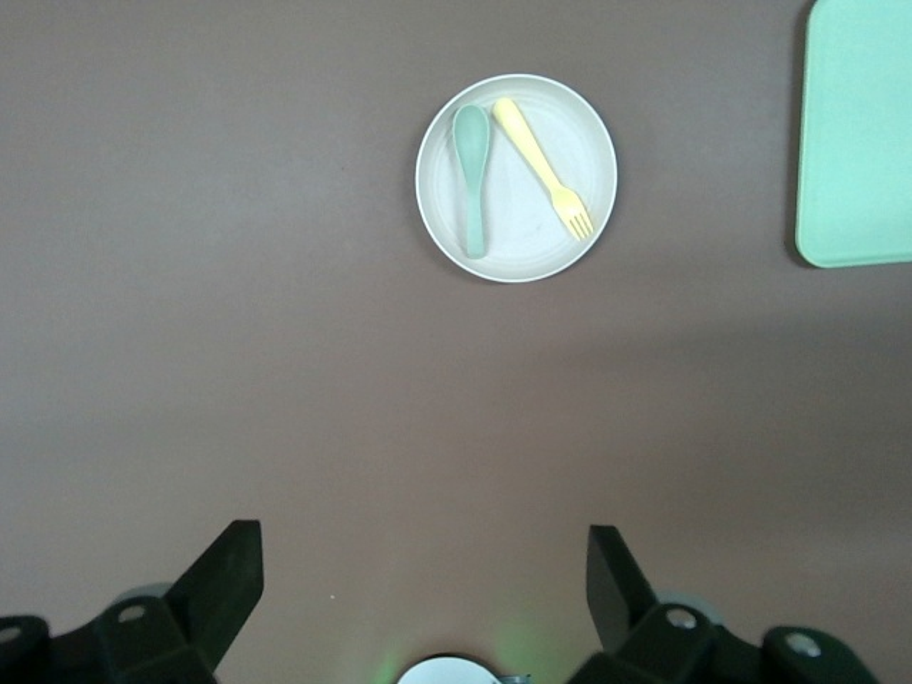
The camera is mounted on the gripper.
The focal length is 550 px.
The plate at (535, 235) width (centimetres)? No need to be exact. Just the number.
Answer: 20
